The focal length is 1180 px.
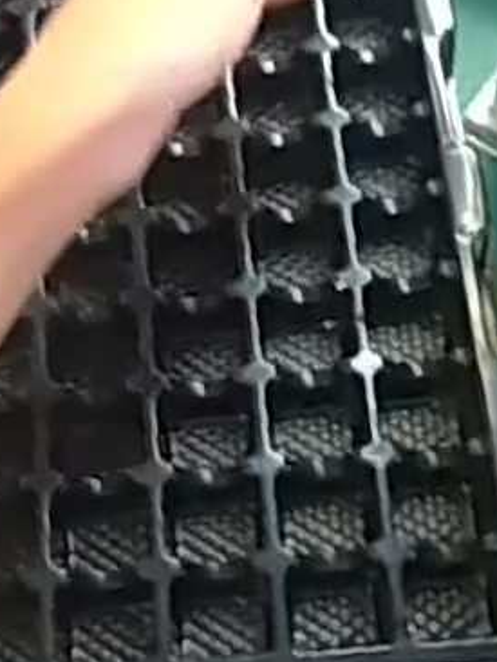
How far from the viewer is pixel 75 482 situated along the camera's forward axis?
0.395m

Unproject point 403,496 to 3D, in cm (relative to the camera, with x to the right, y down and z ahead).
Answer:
(5.3, 5.7, 40.8)

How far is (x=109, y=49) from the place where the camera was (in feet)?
1.034

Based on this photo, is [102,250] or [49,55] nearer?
[49,55]

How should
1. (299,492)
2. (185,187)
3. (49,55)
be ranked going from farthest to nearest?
(185,187)
(299,492)
(49,55)

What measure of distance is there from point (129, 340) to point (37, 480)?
2.35 inches

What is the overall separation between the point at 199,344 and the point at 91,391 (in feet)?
0.136

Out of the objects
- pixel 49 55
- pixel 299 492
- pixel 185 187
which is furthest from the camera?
pixel 185 187

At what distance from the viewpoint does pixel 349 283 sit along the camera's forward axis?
42.1 cm

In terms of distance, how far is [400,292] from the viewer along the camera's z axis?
422 mm

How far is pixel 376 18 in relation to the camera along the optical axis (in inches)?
18.29

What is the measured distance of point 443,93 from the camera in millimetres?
453

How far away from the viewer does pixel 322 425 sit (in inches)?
15.87

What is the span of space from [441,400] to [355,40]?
0.147 meters

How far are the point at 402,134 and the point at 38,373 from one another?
6.33 inches

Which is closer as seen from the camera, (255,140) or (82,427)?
(82,427)

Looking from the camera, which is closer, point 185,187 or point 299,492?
point 299,492

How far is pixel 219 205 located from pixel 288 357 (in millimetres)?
66

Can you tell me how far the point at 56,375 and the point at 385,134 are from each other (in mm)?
152

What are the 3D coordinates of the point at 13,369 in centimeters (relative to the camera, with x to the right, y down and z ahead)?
(-8.3, 1.4, 41.1)

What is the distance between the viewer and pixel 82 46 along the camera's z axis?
313mm

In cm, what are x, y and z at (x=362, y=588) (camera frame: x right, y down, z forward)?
(3.9, 8.9, 40.7)

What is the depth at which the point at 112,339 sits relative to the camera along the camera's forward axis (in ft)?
1.362
